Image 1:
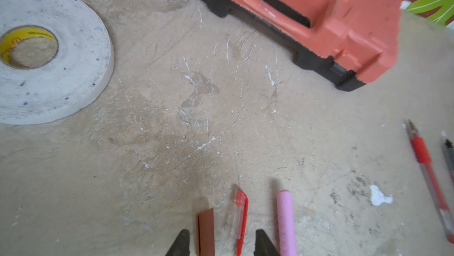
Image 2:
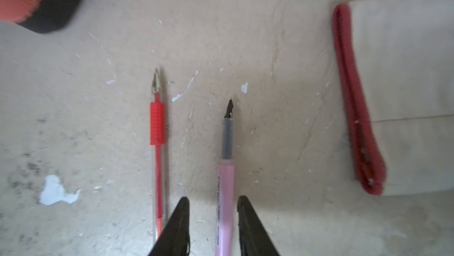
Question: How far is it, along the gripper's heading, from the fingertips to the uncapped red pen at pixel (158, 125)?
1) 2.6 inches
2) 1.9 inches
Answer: 2

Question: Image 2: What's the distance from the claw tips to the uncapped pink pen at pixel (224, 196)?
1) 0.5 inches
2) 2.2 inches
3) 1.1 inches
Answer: 3

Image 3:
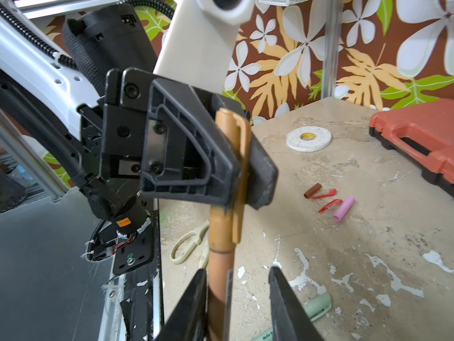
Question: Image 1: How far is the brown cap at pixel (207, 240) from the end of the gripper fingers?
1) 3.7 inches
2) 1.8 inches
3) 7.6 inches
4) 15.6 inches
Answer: 2

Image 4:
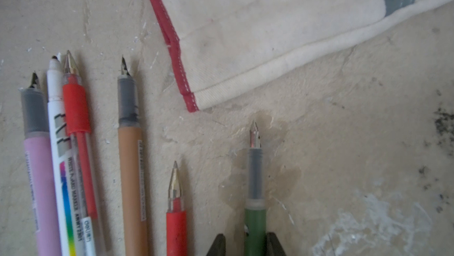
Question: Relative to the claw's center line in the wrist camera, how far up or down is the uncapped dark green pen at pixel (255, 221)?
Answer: Up: 0.5 inches

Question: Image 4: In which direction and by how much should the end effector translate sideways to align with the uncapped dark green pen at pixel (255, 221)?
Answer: Right: 0.3 inches

